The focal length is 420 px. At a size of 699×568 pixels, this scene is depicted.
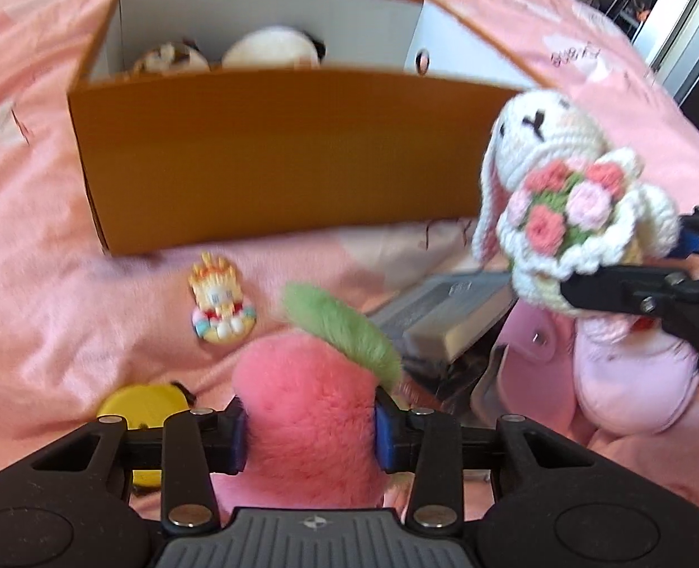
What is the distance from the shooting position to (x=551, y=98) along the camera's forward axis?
17.0cm

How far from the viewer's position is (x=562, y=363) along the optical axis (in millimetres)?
224

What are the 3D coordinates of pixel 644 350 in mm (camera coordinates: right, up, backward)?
(167, -36, -189)

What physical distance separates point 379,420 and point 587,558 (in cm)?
8.1

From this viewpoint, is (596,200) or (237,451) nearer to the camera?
(237,451)

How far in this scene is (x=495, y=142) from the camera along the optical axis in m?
0.192

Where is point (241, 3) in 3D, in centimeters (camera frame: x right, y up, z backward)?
(-9.0, 25.2, -30.2)

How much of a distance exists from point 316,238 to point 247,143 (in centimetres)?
8.3

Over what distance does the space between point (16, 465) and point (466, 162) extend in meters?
0.274

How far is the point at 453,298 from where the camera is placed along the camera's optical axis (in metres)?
0.252

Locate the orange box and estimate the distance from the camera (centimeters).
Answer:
(279, 161), 21.2 centimeters

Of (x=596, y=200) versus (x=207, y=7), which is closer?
(x=596, y=200)

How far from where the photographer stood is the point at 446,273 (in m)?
0.290

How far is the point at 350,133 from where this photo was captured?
0.213 m

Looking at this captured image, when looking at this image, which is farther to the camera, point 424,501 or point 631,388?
point 631,388

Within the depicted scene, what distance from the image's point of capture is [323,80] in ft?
0.595

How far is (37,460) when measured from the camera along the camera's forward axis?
61mm

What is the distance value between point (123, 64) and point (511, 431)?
0.392m
